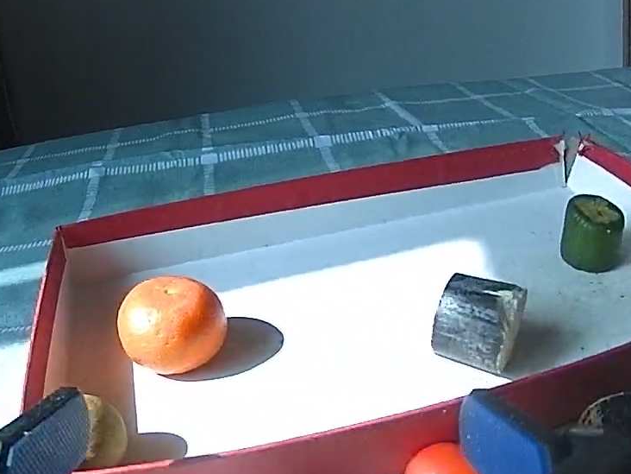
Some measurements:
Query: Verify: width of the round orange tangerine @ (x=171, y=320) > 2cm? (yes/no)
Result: Yes
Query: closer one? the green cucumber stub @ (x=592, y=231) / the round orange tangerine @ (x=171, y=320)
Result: round orange tangerine
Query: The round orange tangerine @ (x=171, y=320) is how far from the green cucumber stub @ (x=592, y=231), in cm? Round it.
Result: 20
